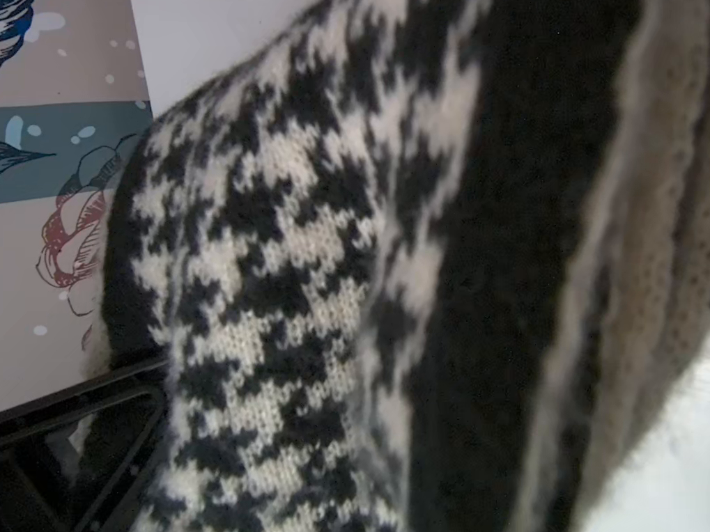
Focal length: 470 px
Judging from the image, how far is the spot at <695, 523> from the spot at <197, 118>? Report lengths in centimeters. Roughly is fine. 28
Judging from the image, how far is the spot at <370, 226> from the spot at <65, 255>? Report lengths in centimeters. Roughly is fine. 55
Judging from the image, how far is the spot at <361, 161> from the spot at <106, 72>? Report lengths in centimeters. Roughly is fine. 54
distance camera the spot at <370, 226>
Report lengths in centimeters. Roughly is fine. 12
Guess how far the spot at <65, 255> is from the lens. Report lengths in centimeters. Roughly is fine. 59
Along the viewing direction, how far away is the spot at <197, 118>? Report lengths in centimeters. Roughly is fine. 17
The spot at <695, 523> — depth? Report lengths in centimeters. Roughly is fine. 21
